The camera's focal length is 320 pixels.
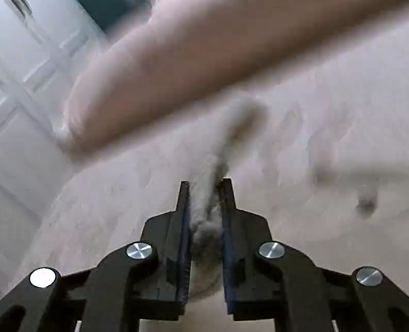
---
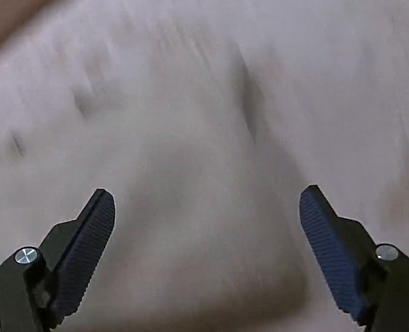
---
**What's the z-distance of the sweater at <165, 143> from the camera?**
0.332 m

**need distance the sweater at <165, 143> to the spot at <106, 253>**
0.130 m

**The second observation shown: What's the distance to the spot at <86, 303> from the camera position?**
0.283 m

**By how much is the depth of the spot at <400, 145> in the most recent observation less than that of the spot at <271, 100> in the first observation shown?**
0.309 m

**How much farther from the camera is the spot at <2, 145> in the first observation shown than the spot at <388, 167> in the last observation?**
1.032 m

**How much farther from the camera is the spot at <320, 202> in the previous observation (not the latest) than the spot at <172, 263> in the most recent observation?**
0.074 m

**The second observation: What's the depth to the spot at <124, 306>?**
0.267 m

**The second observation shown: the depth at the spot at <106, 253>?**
0.300 m

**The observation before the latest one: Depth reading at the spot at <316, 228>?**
0.324 m

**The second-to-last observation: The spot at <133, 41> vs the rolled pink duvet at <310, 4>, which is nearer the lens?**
the rolled pink duvet at <310, 4>

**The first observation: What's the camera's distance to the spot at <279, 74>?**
0.574 m

